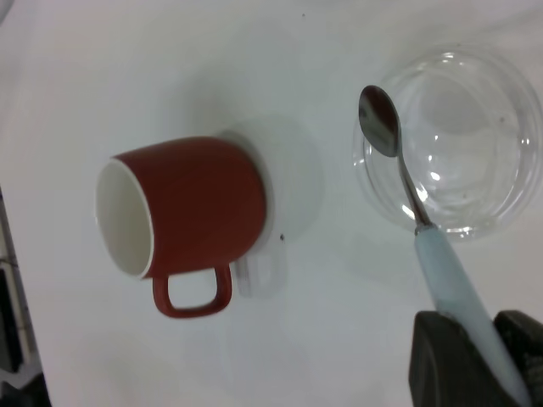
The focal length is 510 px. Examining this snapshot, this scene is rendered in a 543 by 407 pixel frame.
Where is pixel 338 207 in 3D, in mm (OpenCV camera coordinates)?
(41, -1, 298)

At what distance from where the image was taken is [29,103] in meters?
0.66

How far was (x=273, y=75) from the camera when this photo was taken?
0.32 meters

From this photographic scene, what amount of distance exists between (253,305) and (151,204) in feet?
0.43

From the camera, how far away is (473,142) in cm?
23.1

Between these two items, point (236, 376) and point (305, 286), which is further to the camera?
point (236, 376)

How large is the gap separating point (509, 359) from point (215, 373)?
35.4cm

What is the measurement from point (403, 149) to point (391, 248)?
0.06 m

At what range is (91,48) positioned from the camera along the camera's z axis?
0.50 m

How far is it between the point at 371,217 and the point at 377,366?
9.0cm

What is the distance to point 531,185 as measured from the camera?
217 mm

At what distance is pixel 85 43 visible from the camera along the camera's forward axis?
1.657ft

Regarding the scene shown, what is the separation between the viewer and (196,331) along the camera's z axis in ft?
1.48

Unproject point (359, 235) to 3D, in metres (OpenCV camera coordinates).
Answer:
(0.052, 0.015, 0.291)

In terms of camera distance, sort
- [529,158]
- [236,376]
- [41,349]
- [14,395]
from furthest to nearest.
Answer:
1. [14,395]
2. [41,349]
3. [236,376]
4. [529,158]

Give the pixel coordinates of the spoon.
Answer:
[407, 186]

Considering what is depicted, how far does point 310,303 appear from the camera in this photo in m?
0.33

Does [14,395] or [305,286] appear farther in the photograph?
[14,395]
